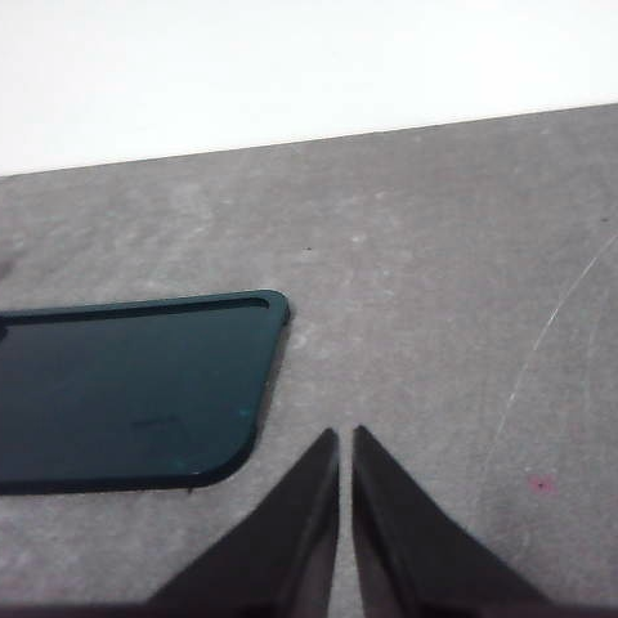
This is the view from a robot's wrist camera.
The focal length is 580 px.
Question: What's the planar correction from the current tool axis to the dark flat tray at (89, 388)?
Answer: left by 0.150 metres, down by 0.098 metres

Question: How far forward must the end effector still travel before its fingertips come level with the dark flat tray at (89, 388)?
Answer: about 0.201 metres

